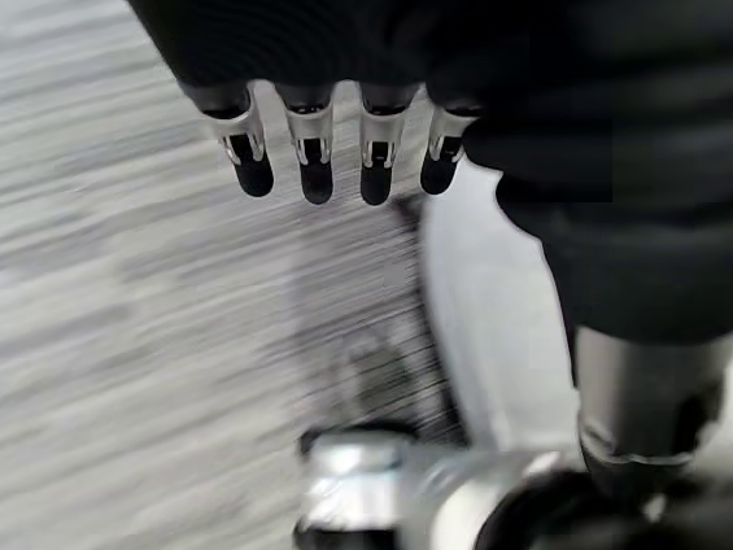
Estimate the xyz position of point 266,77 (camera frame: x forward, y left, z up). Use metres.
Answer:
(0.069, 0.017, 0.033)

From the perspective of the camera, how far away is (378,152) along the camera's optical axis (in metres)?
0.165

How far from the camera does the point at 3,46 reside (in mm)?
584

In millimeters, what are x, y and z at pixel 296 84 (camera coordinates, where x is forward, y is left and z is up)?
(70, 12, 32)

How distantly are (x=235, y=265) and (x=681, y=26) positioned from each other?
1.955 feet

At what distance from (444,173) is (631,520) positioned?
142 millimetres

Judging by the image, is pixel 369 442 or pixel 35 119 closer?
pixel 369 442

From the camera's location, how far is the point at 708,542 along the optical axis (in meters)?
0.123

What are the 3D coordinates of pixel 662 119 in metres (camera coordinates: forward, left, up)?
(0.045, -0.032, 0.017)

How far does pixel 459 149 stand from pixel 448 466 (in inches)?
7.84

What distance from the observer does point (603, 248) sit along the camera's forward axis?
5.7 centimetres

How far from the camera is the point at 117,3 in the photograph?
61.6 cm

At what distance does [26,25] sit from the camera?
0.593 metres

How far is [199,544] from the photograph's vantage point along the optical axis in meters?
0.547

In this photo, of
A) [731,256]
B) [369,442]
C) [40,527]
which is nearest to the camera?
[731,256]

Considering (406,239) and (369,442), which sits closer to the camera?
(369,442)

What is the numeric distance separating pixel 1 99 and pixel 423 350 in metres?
0.695

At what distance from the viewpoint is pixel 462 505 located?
20.1 cm

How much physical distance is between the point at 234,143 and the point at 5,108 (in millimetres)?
637

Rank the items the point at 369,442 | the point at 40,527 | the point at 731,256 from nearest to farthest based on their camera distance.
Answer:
1. the point at 731,256
2. the point at 369,442
3. the point at 40,527

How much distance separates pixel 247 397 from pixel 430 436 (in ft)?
0.907

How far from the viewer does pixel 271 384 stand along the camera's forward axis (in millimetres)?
581
